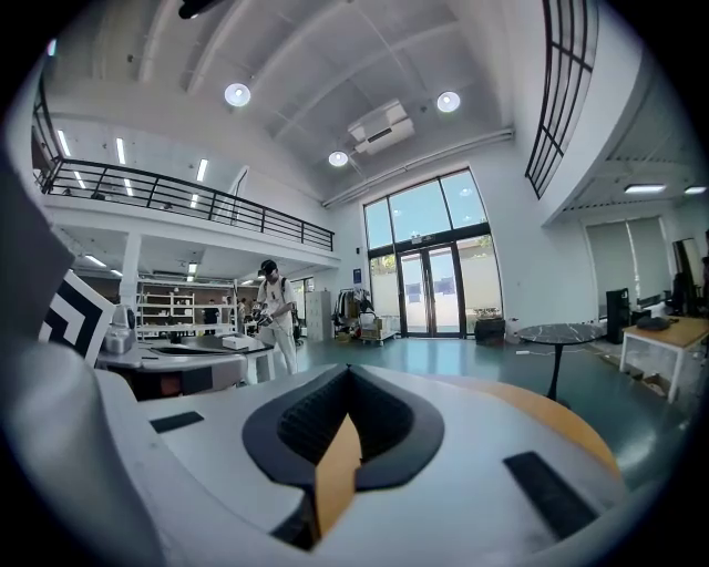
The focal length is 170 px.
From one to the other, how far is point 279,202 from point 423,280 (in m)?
4.446

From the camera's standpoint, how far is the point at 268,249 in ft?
11.732

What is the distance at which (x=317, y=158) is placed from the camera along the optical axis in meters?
4.494

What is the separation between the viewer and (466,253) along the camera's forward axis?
11.181 ft

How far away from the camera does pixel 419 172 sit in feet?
12.650

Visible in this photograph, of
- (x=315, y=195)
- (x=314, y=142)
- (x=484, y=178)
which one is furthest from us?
(x=315, y=195)

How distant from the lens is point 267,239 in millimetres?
3513

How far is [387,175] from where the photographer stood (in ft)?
13.635

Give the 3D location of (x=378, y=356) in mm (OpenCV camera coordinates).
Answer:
(559, 1443, 3093)

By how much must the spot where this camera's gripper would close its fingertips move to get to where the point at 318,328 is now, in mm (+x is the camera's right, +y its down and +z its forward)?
(-997, 1420, 5100)

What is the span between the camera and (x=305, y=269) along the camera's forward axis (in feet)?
20.749

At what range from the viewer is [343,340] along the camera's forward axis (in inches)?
174.69

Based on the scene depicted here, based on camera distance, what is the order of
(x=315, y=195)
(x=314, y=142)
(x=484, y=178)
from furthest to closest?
(x=315, y=195)
(x=314, y=142)
(x=484, y=178)

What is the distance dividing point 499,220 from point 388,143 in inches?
126.09

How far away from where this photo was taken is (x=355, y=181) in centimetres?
487.6

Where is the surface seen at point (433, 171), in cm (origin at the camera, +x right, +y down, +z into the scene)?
(218.8, -291.1, 361.3)

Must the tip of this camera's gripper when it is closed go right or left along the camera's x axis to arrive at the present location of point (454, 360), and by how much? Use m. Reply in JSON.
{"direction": "right", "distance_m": 1.731}

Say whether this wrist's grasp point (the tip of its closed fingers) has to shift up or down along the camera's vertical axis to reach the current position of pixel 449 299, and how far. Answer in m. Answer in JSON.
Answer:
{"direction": "down", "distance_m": 0.354}

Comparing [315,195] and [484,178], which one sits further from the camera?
[315,195]

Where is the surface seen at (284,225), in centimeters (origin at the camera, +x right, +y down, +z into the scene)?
(-177.7, -155.3, 422.9)

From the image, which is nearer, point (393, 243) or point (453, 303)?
point (453, 303)

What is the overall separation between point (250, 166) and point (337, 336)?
210.85 inches

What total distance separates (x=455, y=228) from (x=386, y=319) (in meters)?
2.808

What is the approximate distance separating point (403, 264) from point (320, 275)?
9.625ft

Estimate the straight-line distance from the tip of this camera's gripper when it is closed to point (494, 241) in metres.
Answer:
4.214

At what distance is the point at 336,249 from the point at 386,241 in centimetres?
173.2
